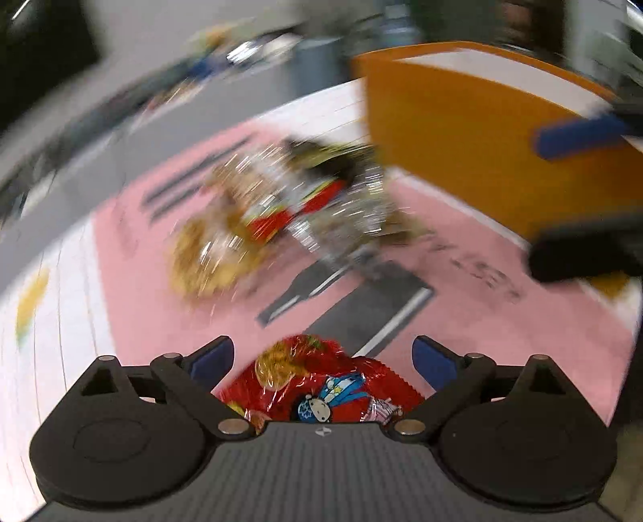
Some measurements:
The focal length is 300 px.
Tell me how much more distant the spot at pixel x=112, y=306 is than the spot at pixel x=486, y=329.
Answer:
5.9 centimetres
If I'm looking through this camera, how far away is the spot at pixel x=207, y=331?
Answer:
18.9 centimetres
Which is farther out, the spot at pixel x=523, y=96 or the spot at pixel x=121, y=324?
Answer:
The spot at pixel x=121, y=324
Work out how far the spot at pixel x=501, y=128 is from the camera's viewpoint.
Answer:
16.0 centimetres
